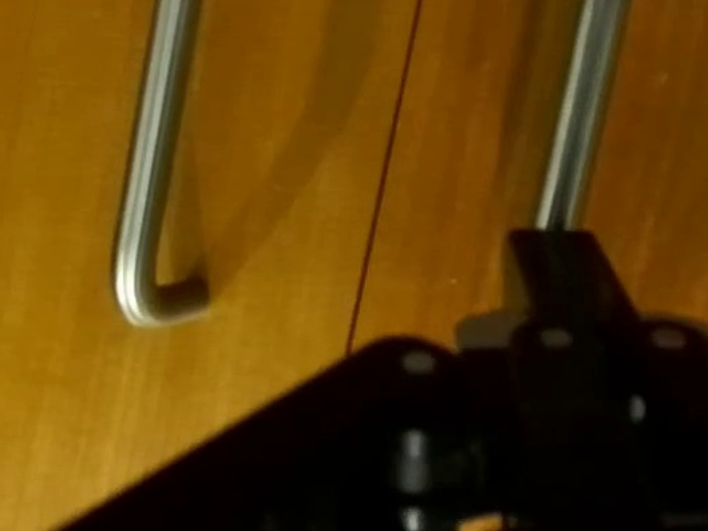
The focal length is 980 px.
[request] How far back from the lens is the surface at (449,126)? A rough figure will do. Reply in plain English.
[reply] The distance from the camera to the surface at (449,126) is 21 cm.
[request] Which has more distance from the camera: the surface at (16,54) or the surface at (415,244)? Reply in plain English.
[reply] From the camera's viewpoint, the farther of the surface at (415,244) and the surface at (16,54) is the surface at (16,54).
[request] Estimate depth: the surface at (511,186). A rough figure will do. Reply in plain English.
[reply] The surface at (511,186) is at a depth of 21 cm.
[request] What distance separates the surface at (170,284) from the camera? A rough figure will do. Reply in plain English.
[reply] The surface at (170,284) has a depth from the camera of 24 cm.
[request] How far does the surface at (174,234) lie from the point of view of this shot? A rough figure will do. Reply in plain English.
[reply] Along the camera's viewing axis, the surface at (174,234) is 24 cm out.
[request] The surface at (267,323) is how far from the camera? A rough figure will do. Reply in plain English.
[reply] Along the camera's viewing axis, the surface at (267,323) is 23 cm out.
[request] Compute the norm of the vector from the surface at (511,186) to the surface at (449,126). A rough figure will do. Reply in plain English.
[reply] Going straight from the surface at (511,186) to the surface at (449,126) covers 2 cm.
